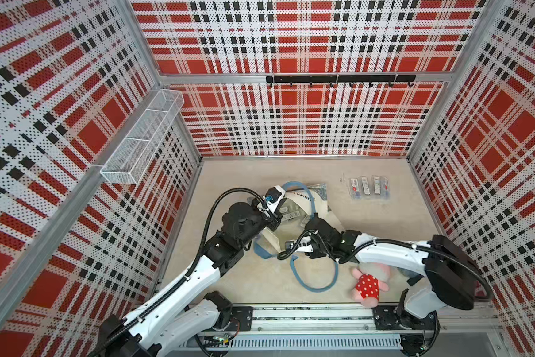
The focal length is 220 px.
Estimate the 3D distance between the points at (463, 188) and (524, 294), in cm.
38.4
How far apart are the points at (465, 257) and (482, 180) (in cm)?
48.0
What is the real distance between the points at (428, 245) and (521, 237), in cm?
43.5
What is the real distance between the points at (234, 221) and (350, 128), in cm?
84.3
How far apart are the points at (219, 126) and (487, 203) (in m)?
1.16
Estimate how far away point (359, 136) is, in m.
1.20
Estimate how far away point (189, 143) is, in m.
1.15
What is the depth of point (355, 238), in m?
0.60
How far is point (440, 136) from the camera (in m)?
1.02
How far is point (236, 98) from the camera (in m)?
1.01
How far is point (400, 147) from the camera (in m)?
1.23
